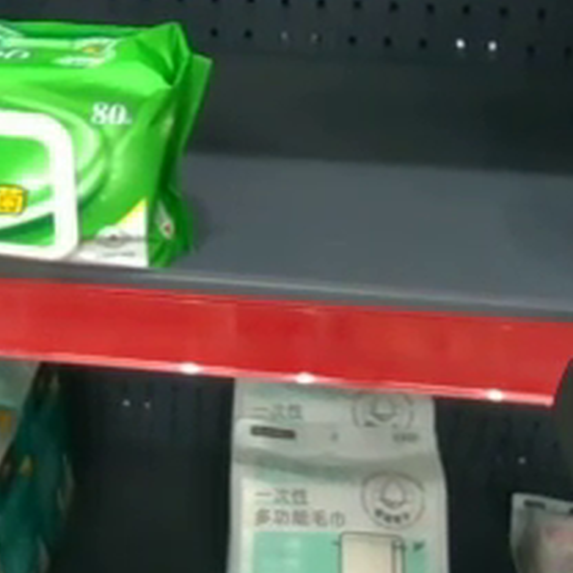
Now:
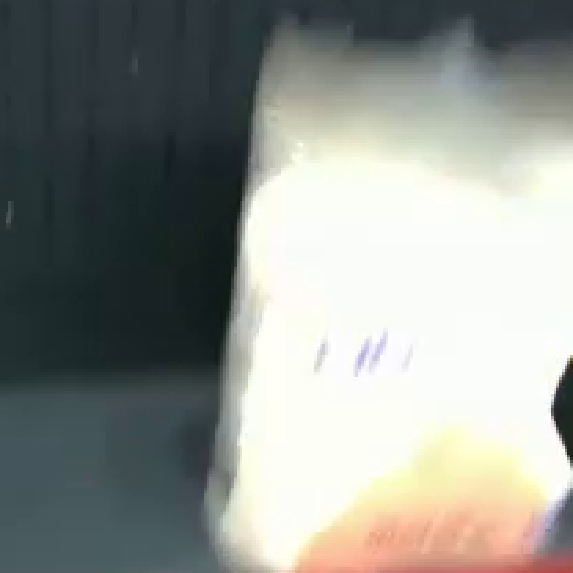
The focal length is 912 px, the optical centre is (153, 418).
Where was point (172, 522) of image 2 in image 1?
[569, 273]
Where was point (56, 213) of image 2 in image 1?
[460, 49]
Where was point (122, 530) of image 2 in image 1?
[523, 272]
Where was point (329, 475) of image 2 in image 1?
out of view
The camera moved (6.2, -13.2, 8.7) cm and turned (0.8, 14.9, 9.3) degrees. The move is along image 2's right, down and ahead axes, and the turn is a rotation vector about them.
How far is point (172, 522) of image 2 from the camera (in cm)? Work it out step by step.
In image 1: (569, 273)
Lens distortion: small
Without the rotation = (569, 273) rotated by (-0.8, -14.9, -9.3) degrees = (283, 254)
Disparity in y = 254 - 522 = -268 px
Pixels from centre = 254 - 418 = -164 px
Depth = (focal length * move down - pixels from centre * move ahead) / disparity = (912 * (-13.2) - (-164) * 8.7) / (-268) = (-12038.4 - (-1426.8)) / (-268) = -10611.6 / (-268) = 39.6 cm
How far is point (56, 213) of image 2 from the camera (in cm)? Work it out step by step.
In image 1: (460, 49)
Lens distortion: small
Without the rotation = (460, 49) rotated by (-0.8, -14.9, -9.3) degrees = (154, 55)
Disparity in y = 55 - 213 = -158 px
Pixels from centre = 55 - 418 = -363 px
Depth = (focal length * move down - pixels from centre * move ahead) / disparity = (912 * (-13.2) - (-363) * 8.7) / (-158) = (-12038.4 - (-3158.1)) / (-158) = -8880.3 / (-158) = 56.2 cm
